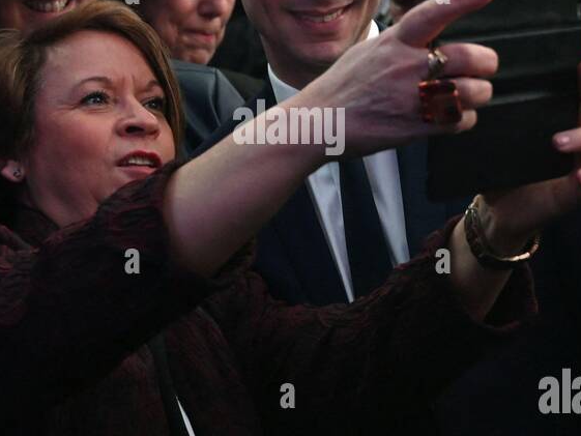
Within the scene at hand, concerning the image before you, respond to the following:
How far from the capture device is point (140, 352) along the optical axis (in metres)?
1.75

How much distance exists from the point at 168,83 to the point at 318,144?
72 cm

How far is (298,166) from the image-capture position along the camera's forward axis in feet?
4.66

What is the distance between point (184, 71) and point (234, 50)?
0.74 m

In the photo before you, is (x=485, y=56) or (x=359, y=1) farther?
(x=359, y=1)

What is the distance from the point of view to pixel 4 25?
8.88ft

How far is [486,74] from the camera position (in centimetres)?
146

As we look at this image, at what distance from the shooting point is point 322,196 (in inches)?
83.3

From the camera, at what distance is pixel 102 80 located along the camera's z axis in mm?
2002

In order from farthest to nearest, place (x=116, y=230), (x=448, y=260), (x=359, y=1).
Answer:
(x=359, y=1)
(x=448, y=260)
(x=116, y=230)

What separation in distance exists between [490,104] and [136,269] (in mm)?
456

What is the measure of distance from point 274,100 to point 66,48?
461 millimetres

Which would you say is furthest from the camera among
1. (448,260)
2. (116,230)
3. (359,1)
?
(359,1)

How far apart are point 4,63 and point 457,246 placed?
28.2 inches

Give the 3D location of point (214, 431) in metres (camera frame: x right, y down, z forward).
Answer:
(-0.10, 0.27, 1.79)

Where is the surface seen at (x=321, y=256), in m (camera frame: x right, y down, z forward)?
(0.05, 0.06, 2.06)

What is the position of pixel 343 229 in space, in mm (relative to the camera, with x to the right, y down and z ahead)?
(80, 17, 2101)

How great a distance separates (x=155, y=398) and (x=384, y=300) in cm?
34

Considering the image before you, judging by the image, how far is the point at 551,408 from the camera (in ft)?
6.67

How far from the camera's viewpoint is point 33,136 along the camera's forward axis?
195cm

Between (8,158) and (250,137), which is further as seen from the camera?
(8,158)

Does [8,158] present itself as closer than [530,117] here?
No

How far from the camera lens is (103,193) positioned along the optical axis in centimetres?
193
